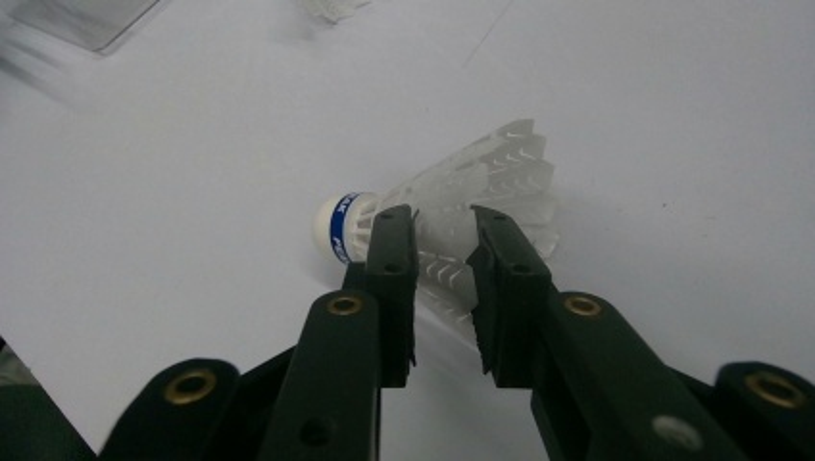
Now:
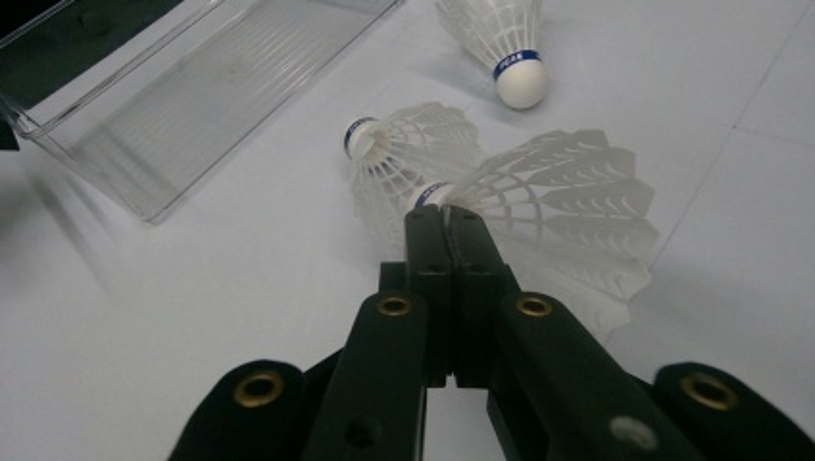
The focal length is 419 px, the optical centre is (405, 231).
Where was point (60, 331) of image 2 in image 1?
[30, 140]
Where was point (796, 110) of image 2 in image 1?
out of view
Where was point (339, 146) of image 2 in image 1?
out of view
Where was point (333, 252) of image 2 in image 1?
[269, 38]
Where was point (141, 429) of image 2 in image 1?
[119, 176]
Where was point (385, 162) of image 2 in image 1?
out of view
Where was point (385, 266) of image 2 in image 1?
on the gripper
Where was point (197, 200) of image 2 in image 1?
[143, 32]
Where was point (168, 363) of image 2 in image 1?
[135, 135]
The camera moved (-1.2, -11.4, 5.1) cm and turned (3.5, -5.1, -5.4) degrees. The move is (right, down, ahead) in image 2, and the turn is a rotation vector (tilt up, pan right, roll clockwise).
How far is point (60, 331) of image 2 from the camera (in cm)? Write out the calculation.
Match in image 1: (30, 140)
Lens distortion: small
With the camera's turn undone = (30, 140) rotated by (-3.5, 5.1, 5.4) degrees = (104, 142)
Shift in y = 142 - 331 = -189 px
Pixels from centre = 142 - 231 = -89 px
Depth = (focal length × move down - pixels from centre × move ahead) / shift = (419 × (-11.4) - (-89) × 5.1) / (-189) = (-4776.6 - (-453.9)) / (-189) = -4322.7 / (-189) = 22.9 cm
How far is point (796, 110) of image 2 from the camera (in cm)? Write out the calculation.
Match in image 1: out of view, so can't triangulate
Depth by eye ≈ 18.1 cm
